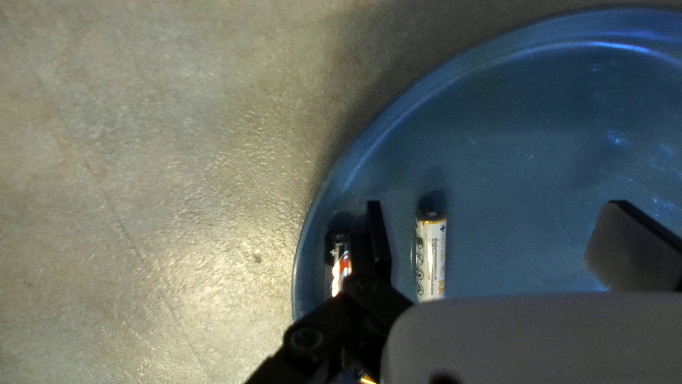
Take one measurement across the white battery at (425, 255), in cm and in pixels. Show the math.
Real size: about 1.4 cm
Edge pixels: (414, 255), (445, 256)
Size in pixels = sqrt((445 - 414)^2 + (256 - 255)^2) = 31 px
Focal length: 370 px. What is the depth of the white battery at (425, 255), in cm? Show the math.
Distance = focal length * real size / size in pixels = 370 * 1.4 / 31 = 16.7 cm
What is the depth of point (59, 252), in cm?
18.8
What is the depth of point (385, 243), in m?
0.118
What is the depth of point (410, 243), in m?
0.188
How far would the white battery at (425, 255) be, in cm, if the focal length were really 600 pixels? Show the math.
Distance = focal length * real size / size in pixels = 600 * 1.4 / 31 = 27.1 cm
